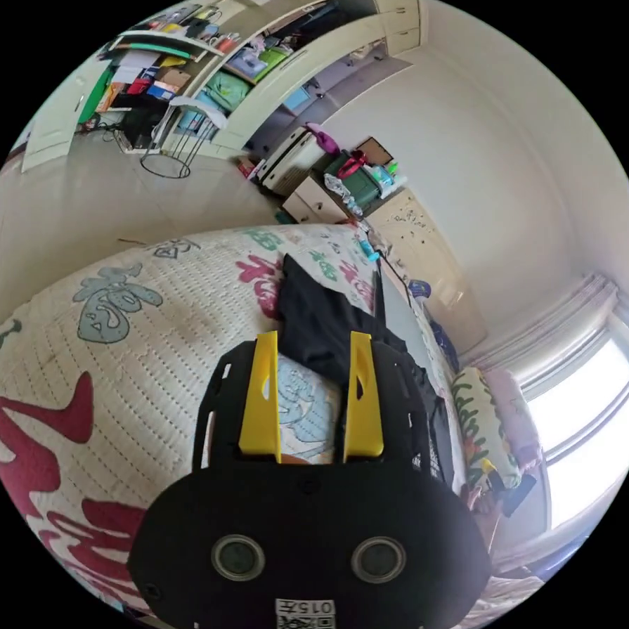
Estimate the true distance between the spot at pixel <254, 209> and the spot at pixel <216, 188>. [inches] 19.0 in
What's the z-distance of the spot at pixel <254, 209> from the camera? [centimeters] 198.0 cm
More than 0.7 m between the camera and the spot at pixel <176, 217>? Yep
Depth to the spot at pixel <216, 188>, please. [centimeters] 169.5 cm
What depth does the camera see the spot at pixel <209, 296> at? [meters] 0.300 m
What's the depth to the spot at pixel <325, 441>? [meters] 0.308 m
